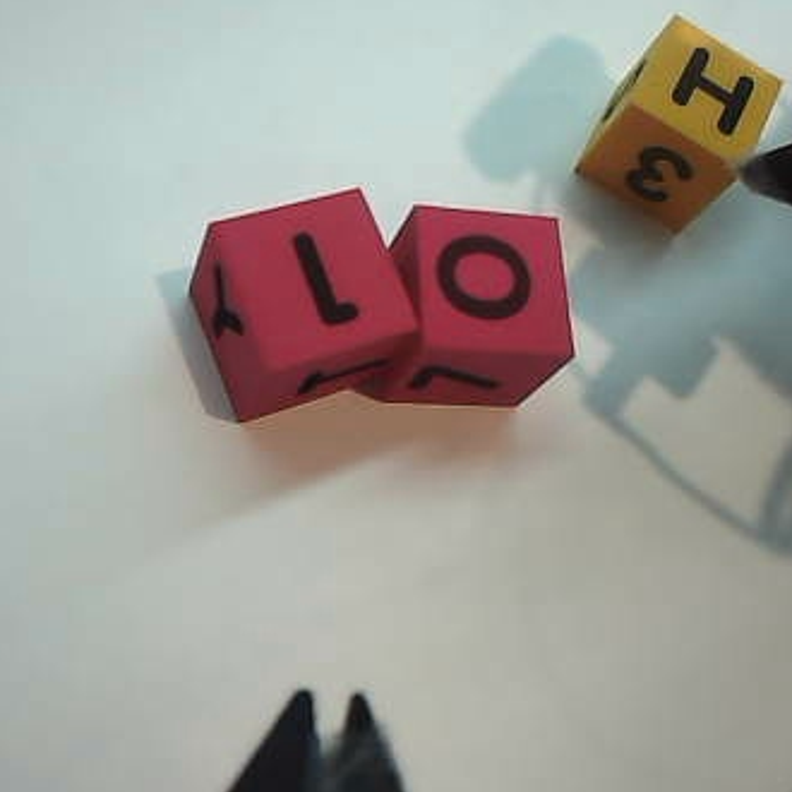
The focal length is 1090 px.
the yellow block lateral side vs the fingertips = right
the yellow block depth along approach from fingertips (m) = 0.314
